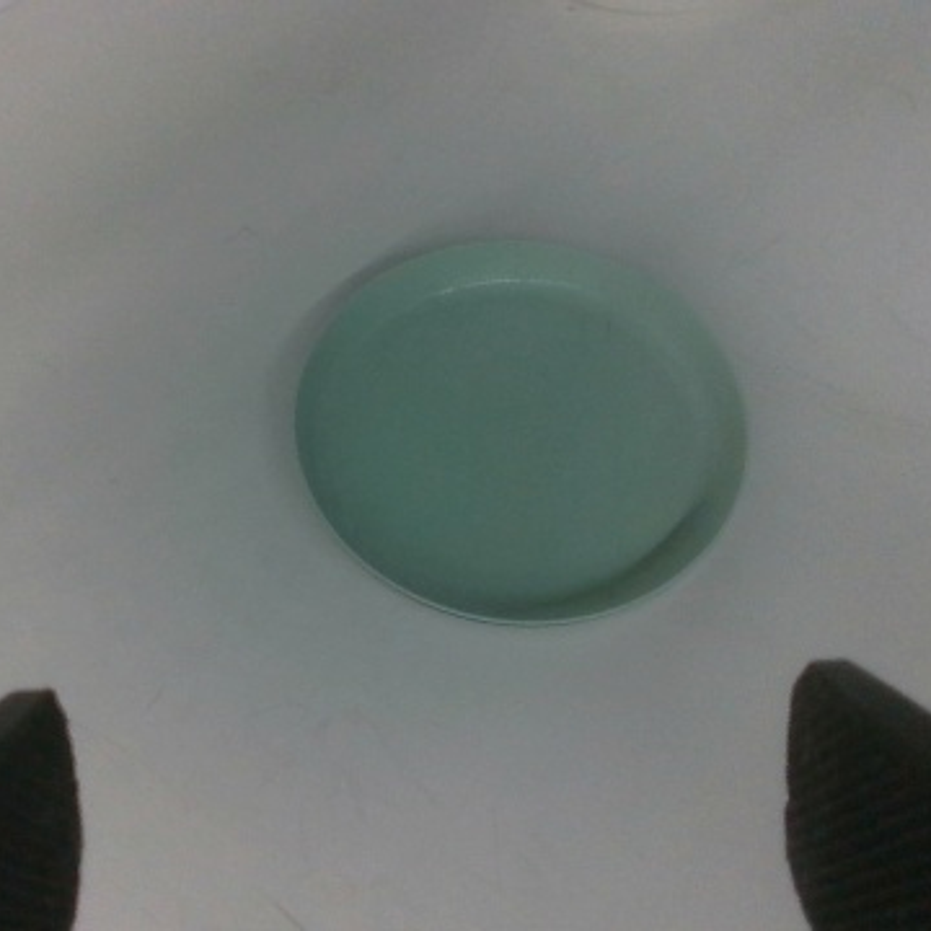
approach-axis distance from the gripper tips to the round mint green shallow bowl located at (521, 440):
14.4 in
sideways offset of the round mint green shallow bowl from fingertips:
Right: 1.8 in
